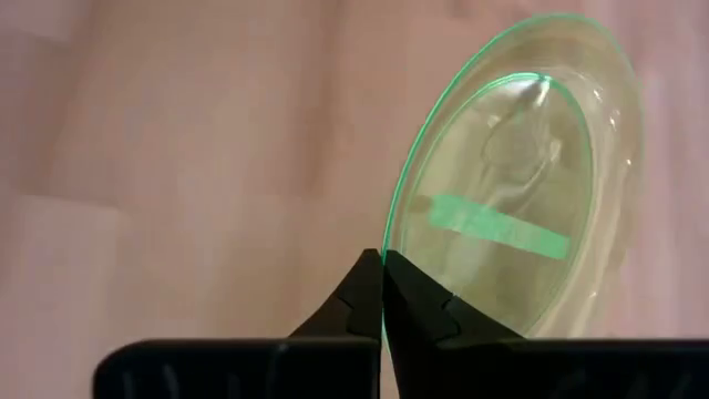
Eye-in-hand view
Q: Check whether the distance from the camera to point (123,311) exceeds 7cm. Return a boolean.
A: true
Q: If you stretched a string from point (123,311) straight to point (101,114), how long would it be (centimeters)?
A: ~9.6cm
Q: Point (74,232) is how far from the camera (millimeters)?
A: ~163mm
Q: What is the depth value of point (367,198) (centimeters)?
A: ~20.2cm
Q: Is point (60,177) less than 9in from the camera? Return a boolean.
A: true
